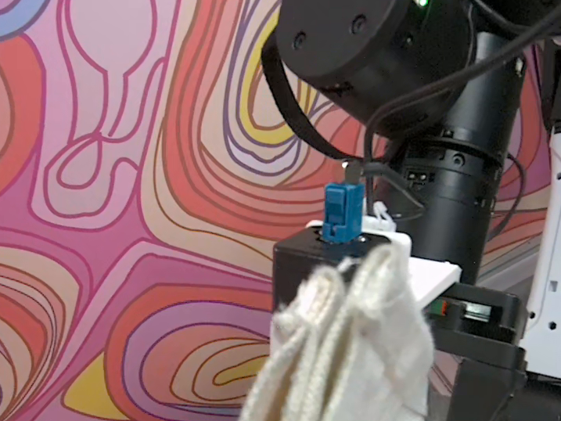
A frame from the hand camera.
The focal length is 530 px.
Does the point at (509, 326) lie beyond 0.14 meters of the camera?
yes
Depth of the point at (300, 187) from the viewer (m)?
Around 0.643 meters.
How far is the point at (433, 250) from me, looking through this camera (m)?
Estimated at 0.242 meters.
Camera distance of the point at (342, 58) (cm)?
Maybe 20.7 centimeters.
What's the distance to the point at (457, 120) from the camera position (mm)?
252 millimeters.
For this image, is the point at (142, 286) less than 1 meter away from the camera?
yes
